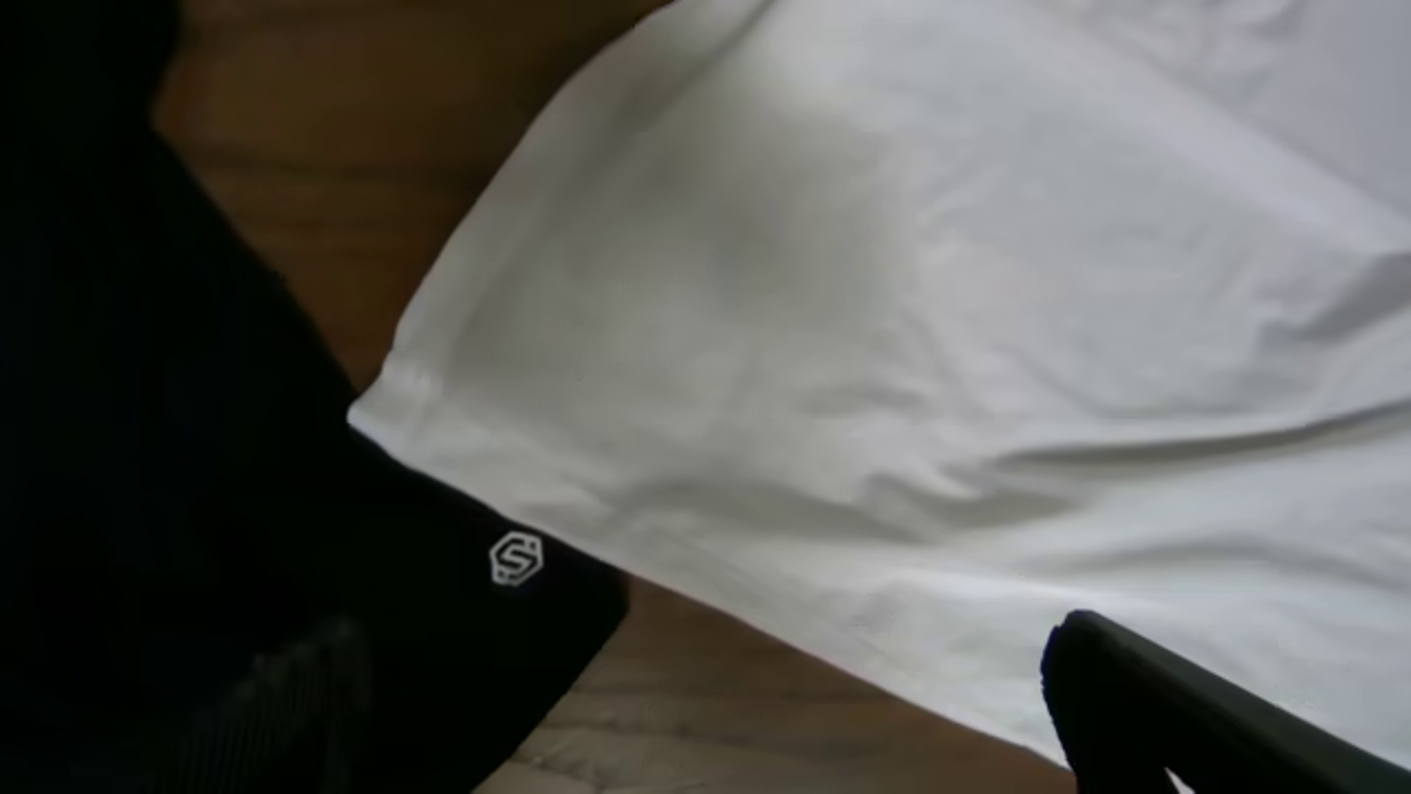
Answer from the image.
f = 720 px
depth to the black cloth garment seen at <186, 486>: 0.222 metres
